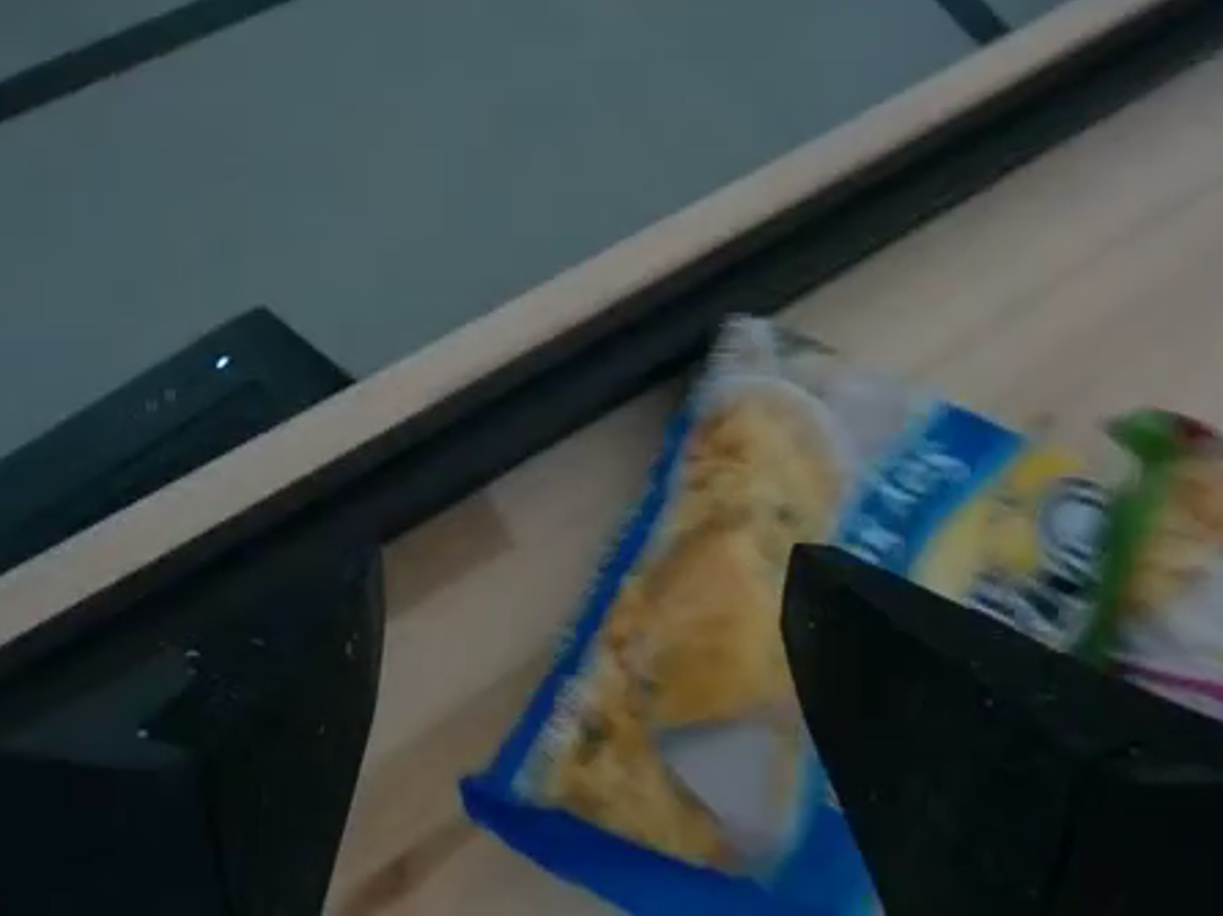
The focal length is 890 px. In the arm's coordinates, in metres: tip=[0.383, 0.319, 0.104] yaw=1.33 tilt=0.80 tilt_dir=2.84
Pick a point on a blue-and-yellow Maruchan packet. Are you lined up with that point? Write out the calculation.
Blue-and-yellow Maruchan packet: at (714, 656)
Spot straight below the gripper: (549, 681)
Error right in the picture ≈ 0.029 m
Error up in the picture ≈ 0.003 m
Picture right, in the arm's axes = (cos(yaw), sin(yaw)) = (cos(1.33), sin(1.33)) = (0.238, 0.971)
Picture up, in the arm's axes = (-sin(yaw), cos(yaw)) = (-0.971, 0.238)
Move = error right × picture right + error up × picture up = 0.029 × (0.238, 0.971) + 0.003 × (-0.971, 0.238) = (0.004, 0.029) m
Goal = tip + move = (0.383, 0.319) + (0.004, 0.029) = (0.387, 0.348) m
Distance to move = √(0.004² + 0.029²) = 0.029 m
Lined up (within 0.02 m)? 0.029 ≥ 0.02, so no
